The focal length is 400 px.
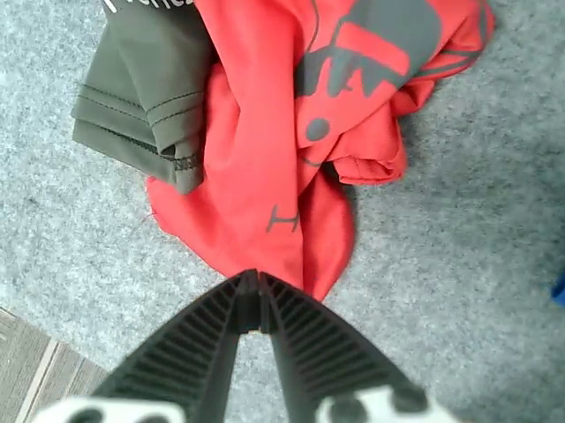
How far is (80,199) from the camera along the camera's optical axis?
0.251 meters

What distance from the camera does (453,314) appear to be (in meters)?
0.220

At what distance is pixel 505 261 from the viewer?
0.702 ft

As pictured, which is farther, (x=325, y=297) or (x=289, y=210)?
(x=325, y=297)

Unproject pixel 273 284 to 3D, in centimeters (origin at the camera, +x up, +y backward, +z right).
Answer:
(-2.3, -12.6, -0.3)

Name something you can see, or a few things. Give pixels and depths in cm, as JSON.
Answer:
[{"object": "red shirt", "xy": [274, 159], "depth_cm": 16.5}, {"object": "olive shirt", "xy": [146, 79], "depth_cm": 17.5}, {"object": "wooden floor", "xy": [26, 388], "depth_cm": 111.3}]

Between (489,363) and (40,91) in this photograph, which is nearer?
(489,363)

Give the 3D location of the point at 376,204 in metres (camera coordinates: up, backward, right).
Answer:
(0.005, -0.221, 0.053)

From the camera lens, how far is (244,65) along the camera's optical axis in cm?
16.7

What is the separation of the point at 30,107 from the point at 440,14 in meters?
0.238

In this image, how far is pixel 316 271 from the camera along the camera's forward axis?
211mm

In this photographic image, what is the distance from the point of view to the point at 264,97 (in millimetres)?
161

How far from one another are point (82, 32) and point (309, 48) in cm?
15.3

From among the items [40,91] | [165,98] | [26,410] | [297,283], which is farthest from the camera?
[26,410]

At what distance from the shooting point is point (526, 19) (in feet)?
0.650

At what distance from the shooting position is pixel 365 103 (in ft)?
0.513

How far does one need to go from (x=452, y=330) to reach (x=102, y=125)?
0.218 m

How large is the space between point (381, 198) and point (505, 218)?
64 mm
